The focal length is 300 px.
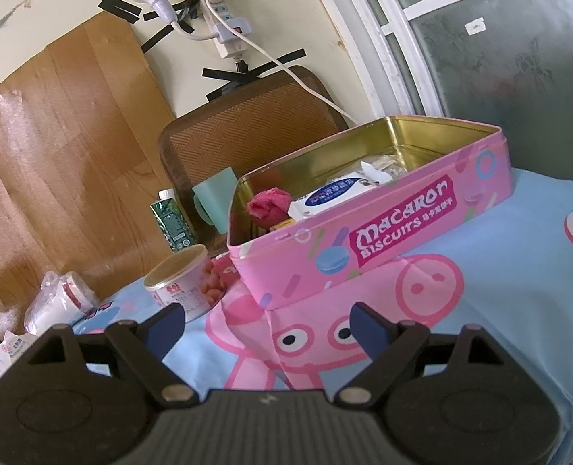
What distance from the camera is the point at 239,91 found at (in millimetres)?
538

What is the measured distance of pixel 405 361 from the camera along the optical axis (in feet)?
0.224

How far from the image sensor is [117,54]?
0.436 metres

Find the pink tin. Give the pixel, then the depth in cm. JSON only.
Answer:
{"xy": [395, 235], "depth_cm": 25.0}

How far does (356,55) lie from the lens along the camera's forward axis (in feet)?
1.899

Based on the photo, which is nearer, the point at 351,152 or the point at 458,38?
the point at 458,38

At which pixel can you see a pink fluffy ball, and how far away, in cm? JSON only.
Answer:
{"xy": [268, 203], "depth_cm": 40.1}

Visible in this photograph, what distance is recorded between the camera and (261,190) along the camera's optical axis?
0.530m

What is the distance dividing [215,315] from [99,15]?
63.0 centimetres

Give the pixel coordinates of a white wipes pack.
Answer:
(334, 195)

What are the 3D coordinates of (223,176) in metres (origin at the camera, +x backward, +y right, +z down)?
(-0.506, -0.109, -0.098)

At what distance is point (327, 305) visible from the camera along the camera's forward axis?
0.796 feet

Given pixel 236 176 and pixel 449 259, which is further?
pixel 236 176

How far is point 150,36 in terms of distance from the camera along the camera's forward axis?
18.25 inches

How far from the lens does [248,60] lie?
0.540 meters

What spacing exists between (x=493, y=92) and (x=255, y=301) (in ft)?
1.502

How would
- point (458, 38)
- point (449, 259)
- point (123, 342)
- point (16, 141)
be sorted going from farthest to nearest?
point (16, 141), point (458, 38), point (449, 259), point (123, 342)

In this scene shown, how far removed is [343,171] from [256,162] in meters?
0.182

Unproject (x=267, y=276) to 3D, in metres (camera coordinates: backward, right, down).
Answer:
(-0.253, -0.016, 0.038)

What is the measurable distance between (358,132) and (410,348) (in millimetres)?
499
